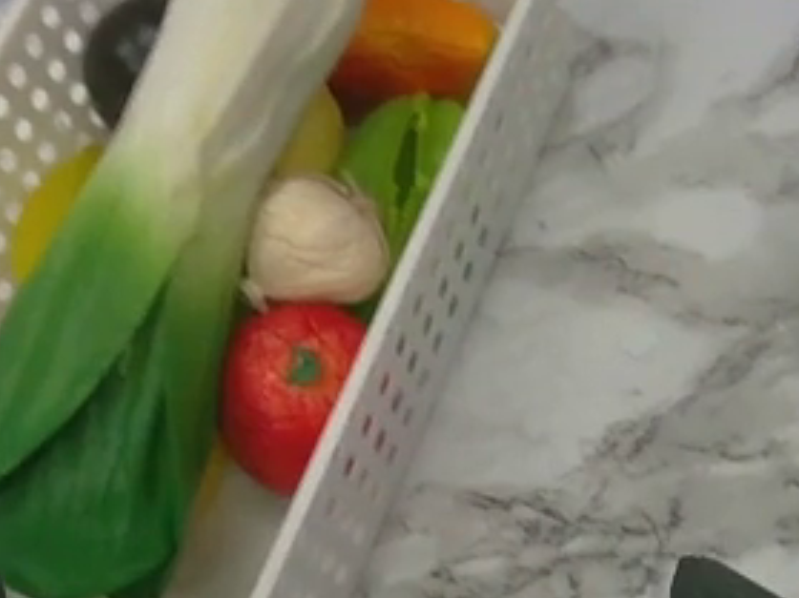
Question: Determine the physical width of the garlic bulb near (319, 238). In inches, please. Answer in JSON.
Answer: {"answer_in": 1.8}

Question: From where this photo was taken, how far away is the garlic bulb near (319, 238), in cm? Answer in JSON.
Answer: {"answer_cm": 37.0}

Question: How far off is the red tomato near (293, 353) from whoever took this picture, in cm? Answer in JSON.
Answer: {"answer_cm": 36.6}

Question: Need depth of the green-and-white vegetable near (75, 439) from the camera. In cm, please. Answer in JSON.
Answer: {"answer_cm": 34.5}

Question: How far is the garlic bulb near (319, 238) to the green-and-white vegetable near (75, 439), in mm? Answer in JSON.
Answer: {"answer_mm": 102}

